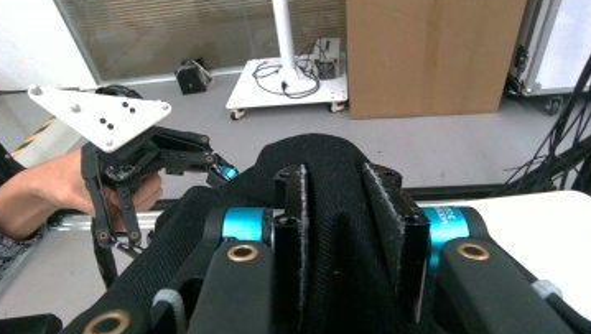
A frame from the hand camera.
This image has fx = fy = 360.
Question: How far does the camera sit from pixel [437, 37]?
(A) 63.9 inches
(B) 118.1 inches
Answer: A

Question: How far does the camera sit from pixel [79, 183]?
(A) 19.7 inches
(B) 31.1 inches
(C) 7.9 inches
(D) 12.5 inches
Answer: D

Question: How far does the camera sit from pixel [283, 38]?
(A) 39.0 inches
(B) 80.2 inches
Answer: B

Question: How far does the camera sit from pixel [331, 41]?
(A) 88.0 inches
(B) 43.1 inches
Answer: A

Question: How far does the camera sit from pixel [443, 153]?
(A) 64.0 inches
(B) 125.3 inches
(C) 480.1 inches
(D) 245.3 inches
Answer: A

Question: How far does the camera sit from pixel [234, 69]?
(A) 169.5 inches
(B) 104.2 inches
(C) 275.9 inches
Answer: B

